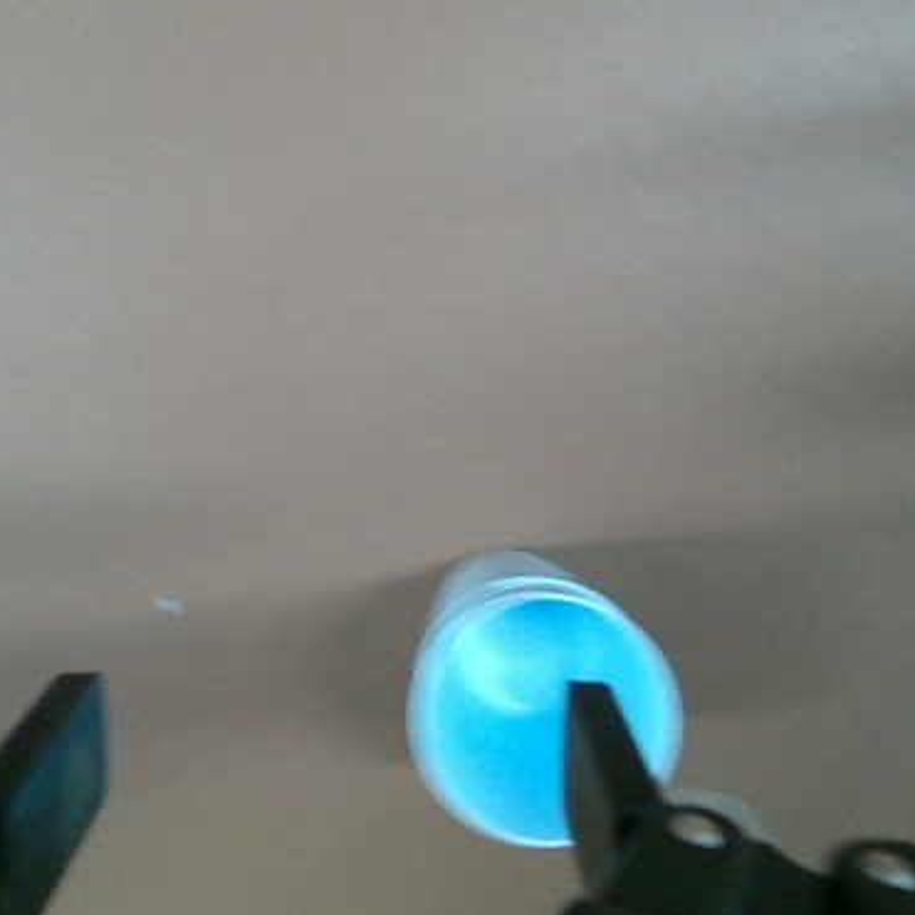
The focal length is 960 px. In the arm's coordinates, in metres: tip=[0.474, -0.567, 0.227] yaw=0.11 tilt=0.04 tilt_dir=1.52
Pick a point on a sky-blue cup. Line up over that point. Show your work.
Sky-blue cup: at (520, 631)
Where the gripper would land: (366, 509)
Offset right in the picture: about 0.059 m
Offset up in the picture: about -0.043 m
Picture right, in the arm's axes = (cos(yaw), sin(yaw)) = (cos(0.11), sin(0.11)) = (0.994, 0.110)
Picture up, in the arm's axes = (-sin(yaw), cos(yaw)) = (-0.110, 0.994)
Move = offset right * picture right + offset up * picture up = 0.059 * (0.994, 0.110) + (-0.043) * (-0.110, 0.994) = (0.063, -0.036) m
Target = tip + move = (0.474, -0.567) + (0.063, -0.036) = (0.537, -0.603) m
Length of the move = sqrt(0.063^2 + (-0.036)^2) = 0.073 m
Lined up before the move (within 0.02 m)? 0.073 >= 0.02, so no
